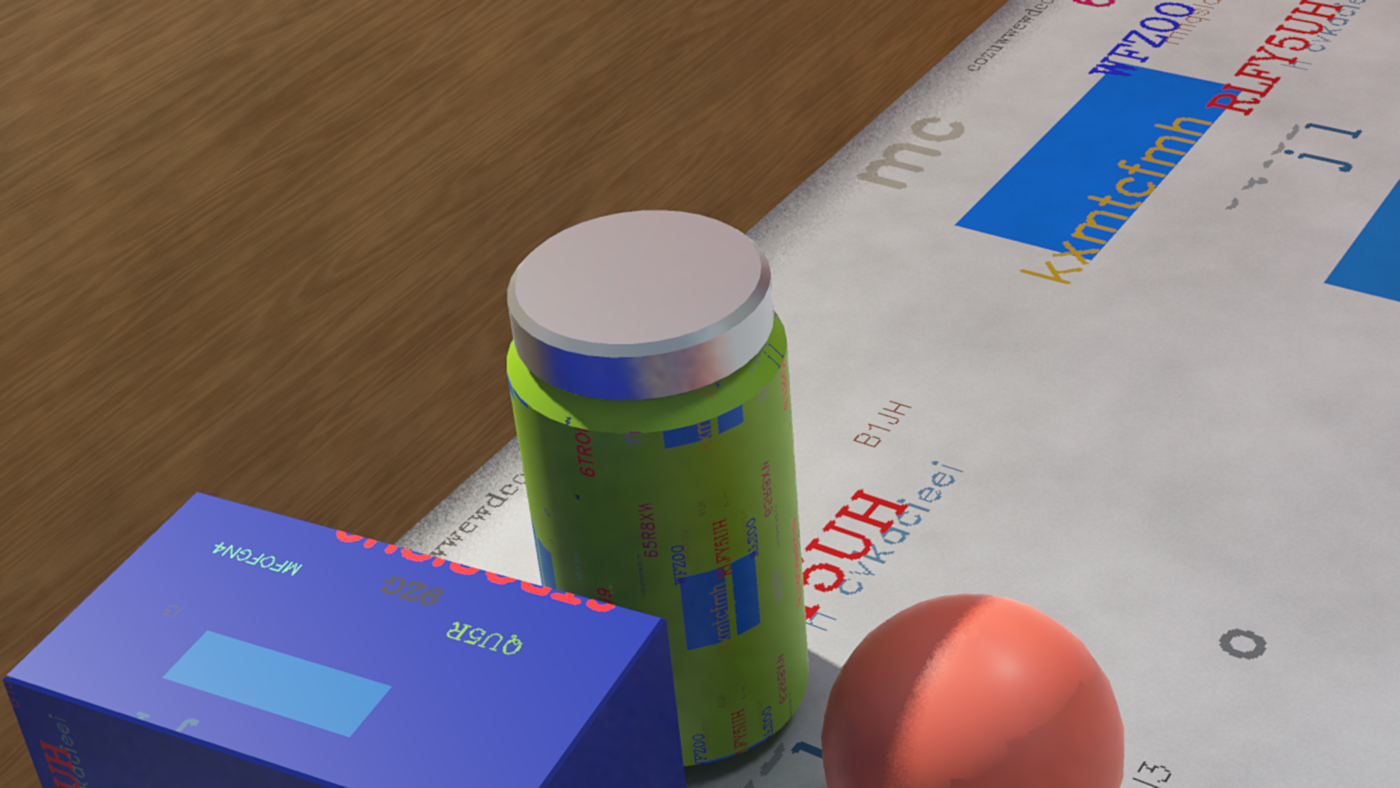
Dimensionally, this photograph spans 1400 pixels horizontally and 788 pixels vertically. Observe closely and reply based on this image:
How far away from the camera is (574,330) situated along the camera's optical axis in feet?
1.48

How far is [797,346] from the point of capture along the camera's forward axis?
66.1cm

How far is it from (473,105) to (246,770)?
56.4 centimetres

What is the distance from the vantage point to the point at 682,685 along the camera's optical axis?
1.623ft

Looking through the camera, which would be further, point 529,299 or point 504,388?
point 504,388

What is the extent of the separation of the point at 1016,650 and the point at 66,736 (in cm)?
19.9

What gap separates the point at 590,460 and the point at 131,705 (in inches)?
4.25

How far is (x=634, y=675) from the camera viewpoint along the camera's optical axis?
1.405ft

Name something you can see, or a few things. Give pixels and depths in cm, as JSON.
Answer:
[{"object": "jar", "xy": [668, 455], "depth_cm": 45.6}]

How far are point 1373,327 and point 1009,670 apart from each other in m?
0.26

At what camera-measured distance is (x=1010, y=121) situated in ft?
2.52

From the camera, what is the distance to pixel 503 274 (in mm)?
996

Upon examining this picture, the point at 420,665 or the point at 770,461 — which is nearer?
the point at 420,665

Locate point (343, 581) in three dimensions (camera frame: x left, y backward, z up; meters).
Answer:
(0.076, -0.454, -0.040)

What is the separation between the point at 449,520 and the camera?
1.982 feet

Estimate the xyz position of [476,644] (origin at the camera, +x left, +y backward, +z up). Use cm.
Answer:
(4.6, -43.4, -5.1)

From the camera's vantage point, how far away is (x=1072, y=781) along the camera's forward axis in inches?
17.40

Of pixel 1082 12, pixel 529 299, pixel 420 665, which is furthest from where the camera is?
pixel 1082 12
